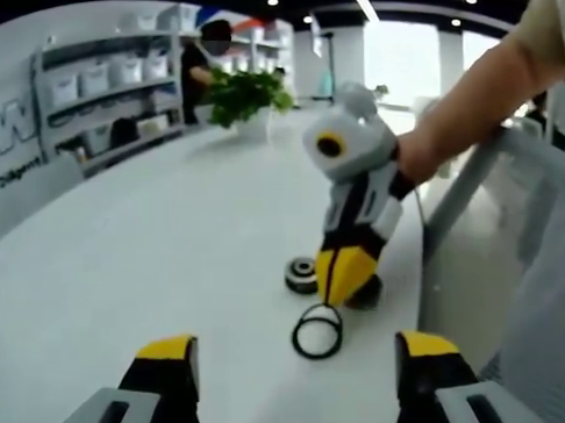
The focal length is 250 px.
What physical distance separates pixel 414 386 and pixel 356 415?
0.381ft

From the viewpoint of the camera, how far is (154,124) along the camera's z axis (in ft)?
7.175

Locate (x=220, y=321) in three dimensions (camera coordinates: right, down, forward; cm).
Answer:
(-6.3, 10.8, 22.4)

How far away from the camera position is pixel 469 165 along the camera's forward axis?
0.889ft

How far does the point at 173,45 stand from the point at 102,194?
2.103 m

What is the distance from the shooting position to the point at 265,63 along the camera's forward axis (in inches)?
140.47

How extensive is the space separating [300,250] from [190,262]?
148 mm

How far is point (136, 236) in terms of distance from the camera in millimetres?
381

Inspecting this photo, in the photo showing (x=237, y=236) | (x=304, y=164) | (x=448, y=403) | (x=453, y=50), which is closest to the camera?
(x=448, y=403)

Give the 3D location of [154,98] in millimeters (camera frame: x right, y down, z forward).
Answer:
(-1472, -1306, 2347)

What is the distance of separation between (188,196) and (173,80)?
2.124 meters

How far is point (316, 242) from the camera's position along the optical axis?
1.073ft

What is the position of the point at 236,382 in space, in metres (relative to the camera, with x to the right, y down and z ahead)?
(-0.039, 0.139, 0.165)

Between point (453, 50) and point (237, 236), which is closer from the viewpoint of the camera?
point (237, 236)

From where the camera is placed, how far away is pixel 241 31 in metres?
3.009

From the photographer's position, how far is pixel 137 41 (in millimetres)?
1686

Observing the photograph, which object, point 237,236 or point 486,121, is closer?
point 486,121

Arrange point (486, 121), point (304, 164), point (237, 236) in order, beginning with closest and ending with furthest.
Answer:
point (486, 121) → point (237, 236) → point (304, 164)

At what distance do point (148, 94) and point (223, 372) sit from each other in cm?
298.1

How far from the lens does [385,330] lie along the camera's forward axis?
195 mm

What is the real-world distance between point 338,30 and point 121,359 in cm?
586.7

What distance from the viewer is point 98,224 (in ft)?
1.449

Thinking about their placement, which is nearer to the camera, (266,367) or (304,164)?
(266,367)
